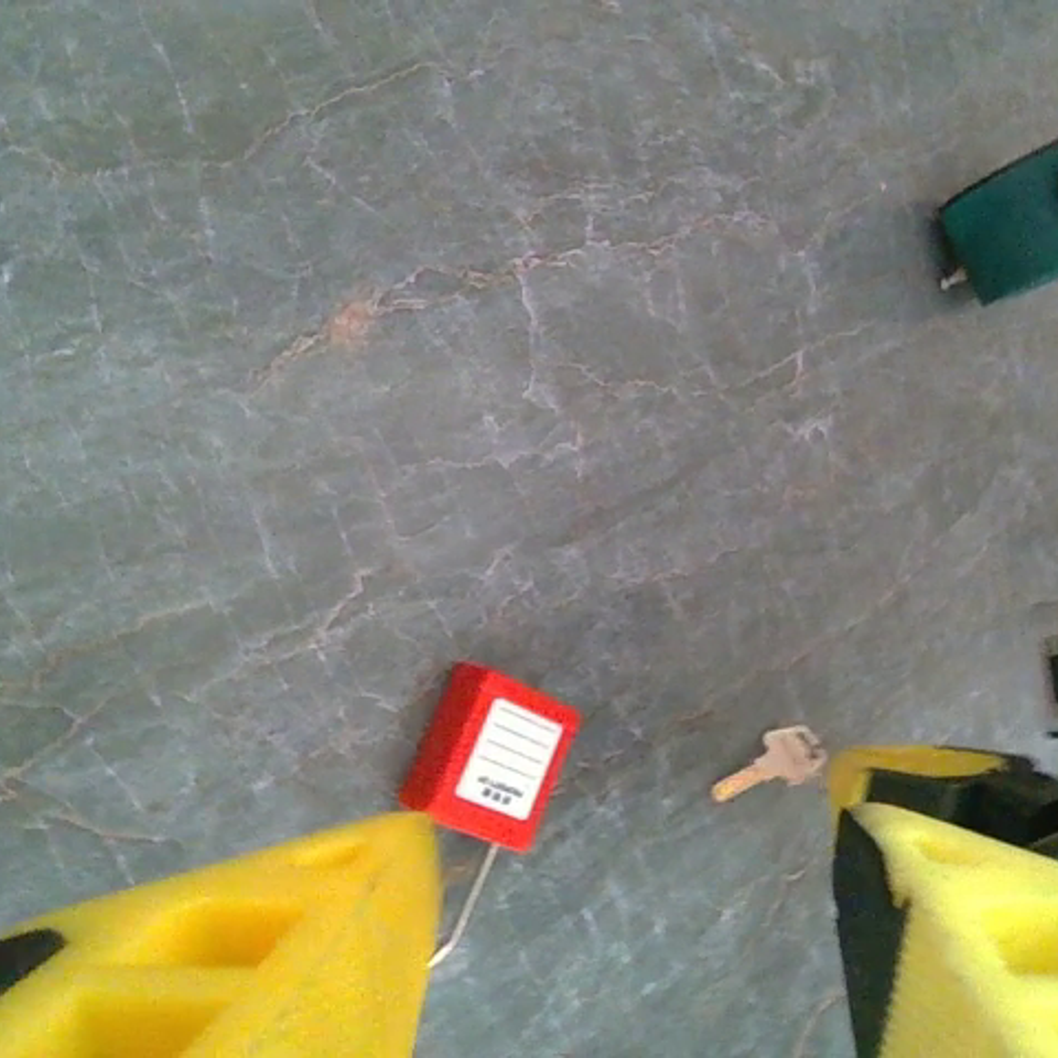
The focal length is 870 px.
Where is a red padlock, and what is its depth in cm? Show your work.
Position in the image: (492, 757)
Edge pixels: (459, 831), (521, 683)
Size in pixels = √((521 − 459)² + (831 − 683)²) = 160 px
Physical size ≈ 4.5 cm
Distance from the camera = focal length × physical size / size in pixels = 870 × 4.5 / 160 = 24.5 cm
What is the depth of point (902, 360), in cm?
41.7
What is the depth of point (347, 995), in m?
0.07
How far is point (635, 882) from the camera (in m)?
0.31
